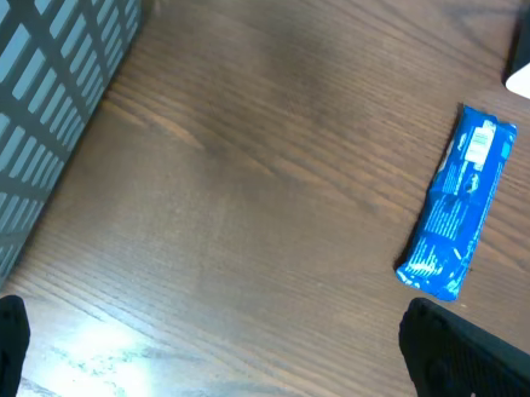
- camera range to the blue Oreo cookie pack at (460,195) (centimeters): 37
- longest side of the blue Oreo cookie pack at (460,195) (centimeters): 19
